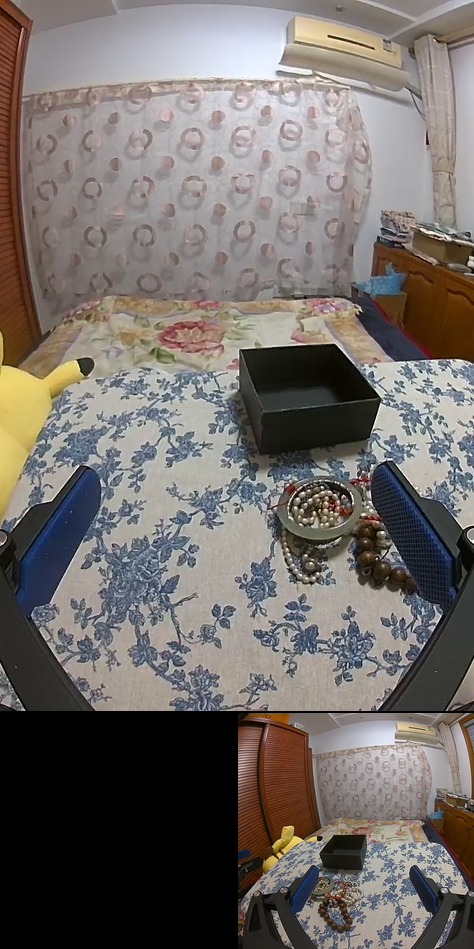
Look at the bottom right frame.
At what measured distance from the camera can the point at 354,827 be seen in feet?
4.713

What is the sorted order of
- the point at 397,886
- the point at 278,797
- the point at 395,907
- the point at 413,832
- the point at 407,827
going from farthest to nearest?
1. the point at 407,827
2. the point at 413,832
3. the point at 278,797
4. the point at 397,886
5. the point at 395,907

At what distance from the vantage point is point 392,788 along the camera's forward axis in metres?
1.949

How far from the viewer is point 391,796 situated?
201.3cm

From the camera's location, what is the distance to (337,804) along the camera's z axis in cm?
230.9

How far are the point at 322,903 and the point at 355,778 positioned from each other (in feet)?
7.159

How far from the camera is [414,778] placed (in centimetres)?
174.0

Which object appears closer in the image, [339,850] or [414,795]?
[339,850]

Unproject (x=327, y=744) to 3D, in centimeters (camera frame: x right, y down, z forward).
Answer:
(-65.1, -190.0, 184.7)

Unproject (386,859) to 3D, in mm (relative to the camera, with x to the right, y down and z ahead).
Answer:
(98, 91, 345)

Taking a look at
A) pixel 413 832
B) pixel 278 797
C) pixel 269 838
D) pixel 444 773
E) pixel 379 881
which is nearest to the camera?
pixel 379 881

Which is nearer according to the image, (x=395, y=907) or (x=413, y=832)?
(x=395, y=907)

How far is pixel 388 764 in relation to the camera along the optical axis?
1.788m

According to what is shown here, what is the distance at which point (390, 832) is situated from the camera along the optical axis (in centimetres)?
119.6

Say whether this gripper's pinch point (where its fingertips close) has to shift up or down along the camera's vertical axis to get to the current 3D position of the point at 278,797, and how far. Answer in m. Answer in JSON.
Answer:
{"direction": "up", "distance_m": 0.371}

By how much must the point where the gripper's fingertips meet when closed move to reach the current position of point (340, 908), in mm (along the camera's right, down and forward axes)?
(-49, 129, 76)

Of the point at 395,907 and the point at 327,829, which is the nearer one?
the point at 395,907

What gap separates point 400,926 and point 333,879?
0.650 ft

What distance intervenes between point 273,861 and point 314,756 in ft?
7.843

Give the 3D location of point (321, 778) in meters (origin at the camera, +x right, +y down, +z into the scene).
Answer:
(-0.760, -1.134, 2.152)

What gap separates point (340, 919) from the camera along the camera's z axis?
177mm

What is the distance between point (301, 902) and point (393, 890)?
0.226 m

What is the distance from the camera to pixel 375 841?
1036 mm

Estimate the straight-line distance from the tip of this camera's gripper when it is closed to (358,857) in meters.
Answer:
0.171

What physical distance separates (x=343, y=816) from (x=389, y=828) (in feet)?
4.382

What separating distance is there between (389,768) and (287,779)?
1740 millimetres

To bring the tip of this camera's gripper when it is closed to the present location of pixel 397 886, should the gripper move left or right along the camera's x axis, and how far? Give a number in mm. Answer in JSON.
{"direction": "right", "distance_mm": 91}
